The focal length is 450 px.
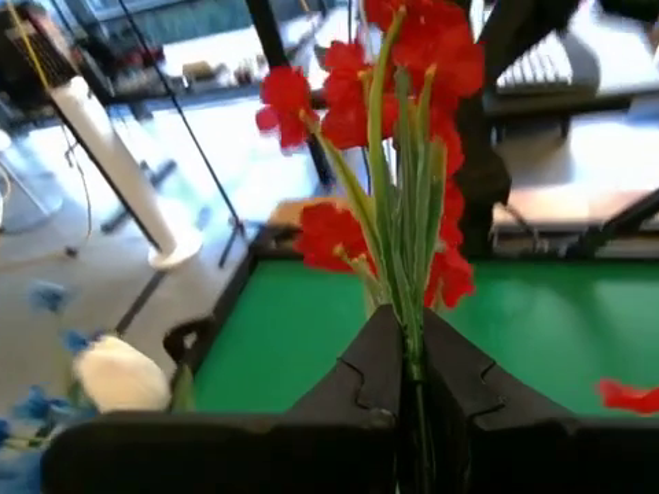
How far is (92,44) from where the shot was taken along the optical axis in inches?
93.95

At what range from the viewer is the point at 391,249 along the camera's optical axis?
11.0 centimetres

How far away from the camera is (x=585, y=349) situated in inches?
19.51

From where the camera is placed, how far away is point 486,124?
19.85 inches

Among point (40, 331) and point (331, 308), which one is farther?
point (40, 331)

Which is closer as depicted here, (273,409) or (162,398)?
(162,398)

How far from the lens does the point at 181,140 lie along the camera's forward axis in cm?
388.3

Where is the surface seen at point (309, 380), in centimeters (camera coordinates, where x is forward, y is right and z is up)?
(57.4, -2.5, -17.2)

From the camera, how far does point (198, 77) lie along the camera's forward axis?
7.031 feet

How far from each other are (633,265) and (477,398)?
634 mm

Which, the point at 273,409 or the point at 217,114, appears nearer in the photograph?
the point at 273,409

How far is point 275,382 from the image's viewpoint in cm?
58.8

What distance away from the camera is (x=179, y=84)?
2140 mm

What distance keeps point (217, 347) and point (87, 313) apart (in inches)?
82.09

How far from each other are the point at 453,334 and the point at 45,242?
364.5 cm

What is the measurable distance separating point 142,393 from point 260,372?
1.338 feet

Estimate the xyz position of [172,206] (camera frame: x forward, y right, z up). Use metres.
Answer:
(3.091, -1.055, 0.274)
